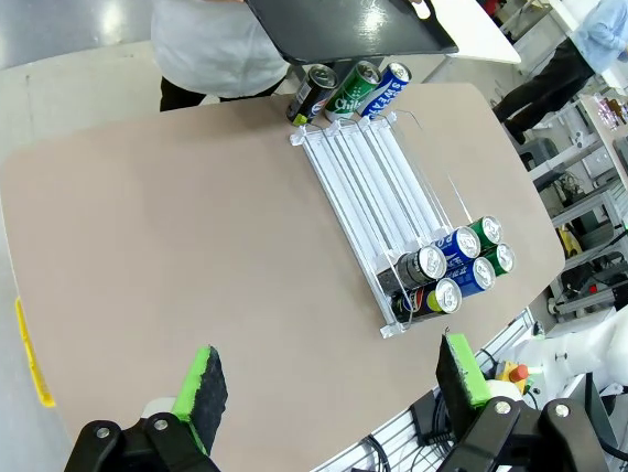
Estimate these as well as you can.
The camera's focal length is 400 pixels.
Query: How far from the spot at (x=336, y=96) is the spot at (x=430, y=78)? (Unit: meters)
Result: 0.962 m.
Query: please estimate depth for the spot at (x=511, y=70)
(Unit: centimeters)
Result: 356.8 cm.
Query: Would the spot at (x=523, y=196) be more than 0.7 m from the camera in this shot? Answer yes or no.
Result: Yes.
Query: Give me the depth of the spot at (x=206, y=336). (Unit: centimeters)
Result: 51.2 cm.
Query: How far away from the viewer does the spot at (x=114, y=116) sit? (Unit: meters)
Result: 1.497 m.
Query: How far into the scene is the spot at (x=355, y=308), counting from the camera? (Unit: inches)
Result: 24.6 in.
